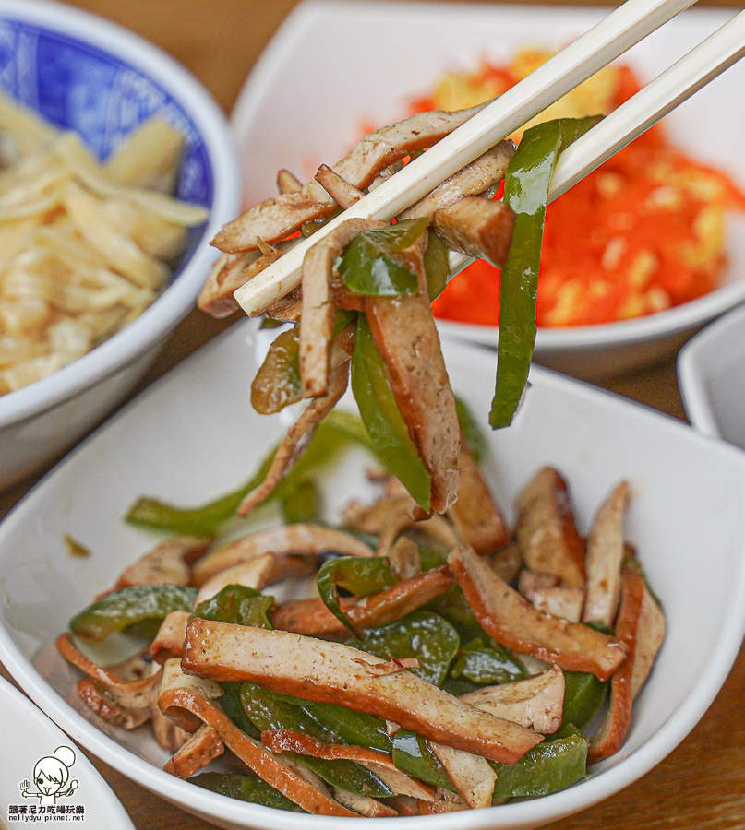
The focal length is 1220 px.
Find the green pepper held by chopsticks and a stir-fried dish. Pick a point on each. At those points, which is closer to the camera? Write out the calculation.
Green pepper held by chopsticks: pixel (525, 254), depth: about 17.8 cm
Stir-fried dish: pixel (380, 644), depth: about 21.1 cm
Depths: 17.8 < 21.1
Closer: green pepper held by chopsticks
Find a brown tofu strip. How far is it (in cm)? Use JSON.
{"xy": [349, 685], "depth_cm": 19.0}
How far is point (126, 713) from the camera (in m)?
0.209
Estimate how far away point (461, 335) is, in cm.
26.4
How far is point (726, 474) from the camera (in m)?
0.224
